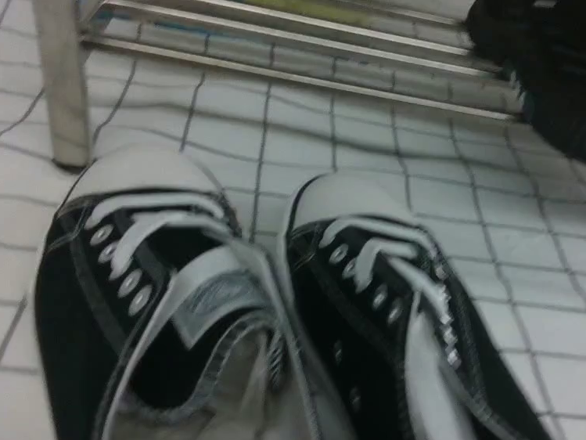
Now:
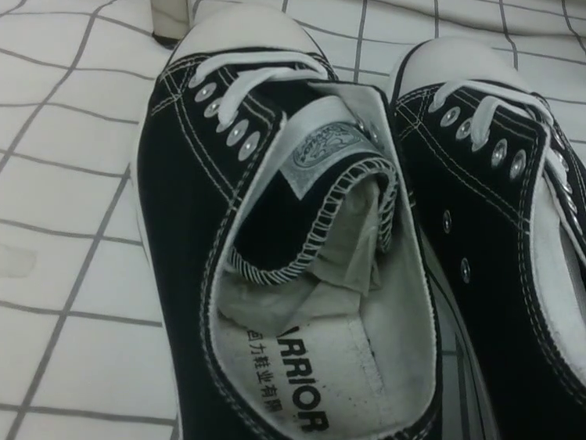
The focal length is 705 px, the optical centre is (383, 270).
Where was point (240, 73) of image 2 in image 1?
[136, 218]
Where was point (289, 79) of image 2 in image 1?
[184, 226]
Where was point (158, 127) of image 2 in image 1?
[53, 265]
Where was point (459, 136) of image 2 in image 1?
[345, 275]
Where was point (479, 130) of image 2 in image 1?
[362, 273]
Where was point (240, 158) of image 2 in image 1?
[131, 312]
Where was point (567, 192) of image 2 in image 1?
[446, 325]
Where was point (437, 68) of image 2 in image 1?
[329, 204]
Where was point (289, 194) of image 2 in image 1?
[180, 342]
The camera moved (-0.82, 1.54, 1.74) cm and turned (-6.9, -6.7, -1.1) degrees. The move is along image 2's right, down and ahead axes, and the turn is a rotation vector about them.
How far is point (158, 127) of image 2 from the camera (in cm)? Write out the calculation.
Match in image 1: (53, 265)
Lens distortion: small
Without the rotation = (53, 265) rotated by (6.9, 6.7, 1.1) degrees = (147, 176)
Shift in y = 176 - 127 = 49 px
Pixels from centre = 176 - 270 = -94 px
Depth = (focal length × move down - pixels from centre × move ahead) / shift = (705 × 1.54 - (-94) × 1.74) / 49 = (1085.7 - (-163.56)) / 49 = 1249.26 / 49 = 25.5 cm
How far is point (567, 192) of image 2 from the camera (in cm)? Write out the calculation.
Match in image 1: (446, 325)
Lens distortion: small
Without the rotation = (446, 325) rotated by (6.9, 6.7, 1.1) degrees = (530, 242)
Shift in y = 242 - 192 = 50 px
Pixels from centre = 242 - 270 = -28 px
Depth = (focal length × move down - pixels from centre × move ahead) / shift = (705 × 1.54 - (-28) × 1.74) / 50 = (1085.7 - (-48.72)) / 50 = 1134.42 / 50 = 22.7 cm
